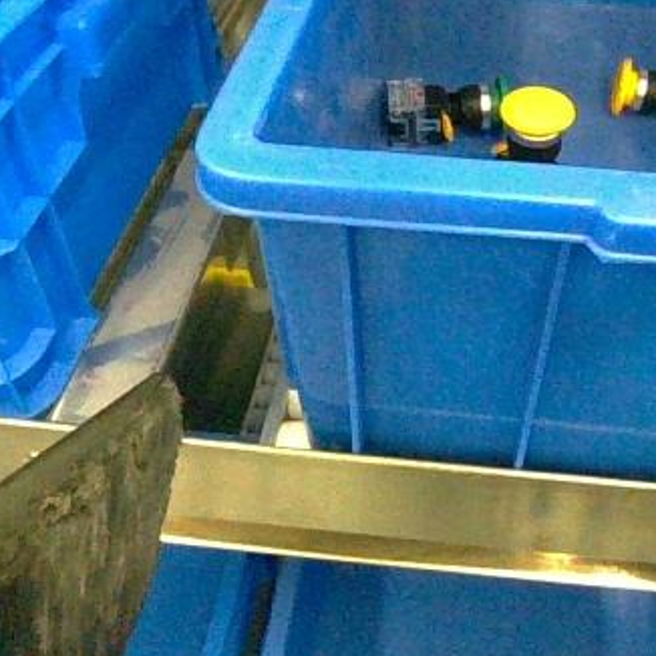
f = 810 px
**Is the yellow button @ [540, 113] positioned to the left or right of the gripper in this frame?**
Right

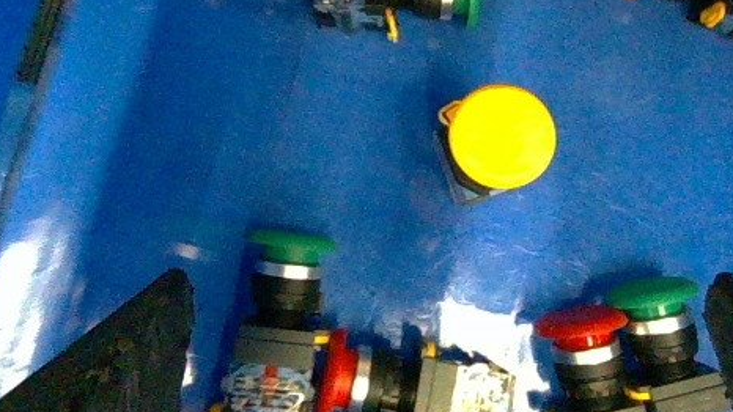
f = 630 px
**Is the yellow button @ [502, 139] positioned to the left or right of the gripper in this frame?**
Right

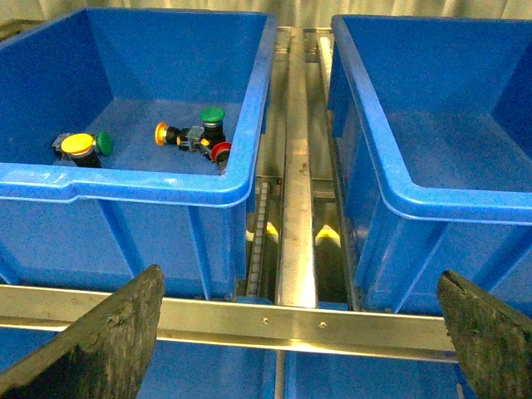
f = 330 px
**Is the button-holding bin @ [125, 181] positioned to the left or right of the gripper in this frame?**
Left

